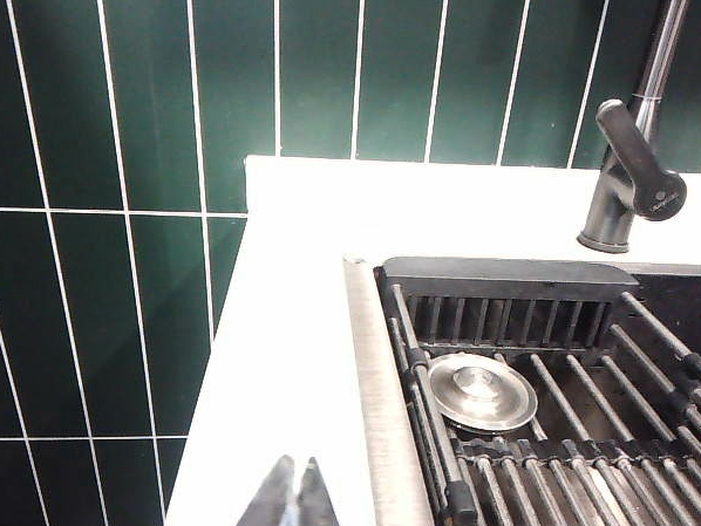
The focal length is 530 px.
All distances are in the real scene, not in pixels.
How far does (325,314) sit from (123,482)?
0.50 metres

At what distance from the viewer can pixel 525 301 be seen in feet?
1.45

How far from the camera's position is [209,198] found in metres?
0.56

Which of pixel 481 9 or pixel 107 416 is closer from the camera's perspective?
pixel 481 9

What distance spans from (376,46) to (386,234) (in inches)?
7.14

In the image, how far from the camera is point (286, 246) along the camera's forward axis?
0.48 m

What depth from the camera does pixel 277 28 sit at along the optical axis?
19.69 inches

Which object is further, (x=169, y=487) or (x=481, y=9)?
(x=169, y=487)

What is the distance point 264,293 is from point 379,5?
297 millimetres

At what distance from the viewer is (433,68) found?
20.66 inches

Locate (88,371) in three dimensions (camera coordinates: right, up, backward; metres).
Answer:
(-0.308, -0.128, -0.629)

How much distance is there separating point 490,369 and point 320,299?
0.14 metres

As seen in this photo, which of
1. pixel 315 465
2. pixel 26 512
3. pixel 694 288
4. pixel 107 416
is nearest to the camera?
pixel 315 465

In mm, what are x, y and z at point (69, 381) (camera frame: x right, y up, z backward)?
(-332, -140, -634)

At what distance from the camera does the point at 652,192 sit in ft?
1.42

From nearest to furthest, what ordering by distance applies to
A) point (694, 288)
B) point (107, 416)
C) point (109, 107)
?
point (694, 288), point (109, 107), point (107, 416)

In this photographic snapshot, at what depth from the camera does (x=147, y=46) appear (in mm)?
500

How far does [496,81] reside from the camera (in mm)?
532

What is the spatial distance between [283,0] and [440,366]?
35.6 centimetres

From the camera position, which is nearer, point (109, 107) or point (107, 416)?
point (109, 107)

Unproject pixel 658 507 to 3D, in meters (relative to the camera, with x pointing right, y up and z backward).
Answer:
(0.187, -0.149, -0.325)

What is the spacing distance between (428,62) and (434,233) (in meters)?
0.17

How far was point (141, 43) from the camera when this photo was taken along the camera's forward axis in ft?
1.64
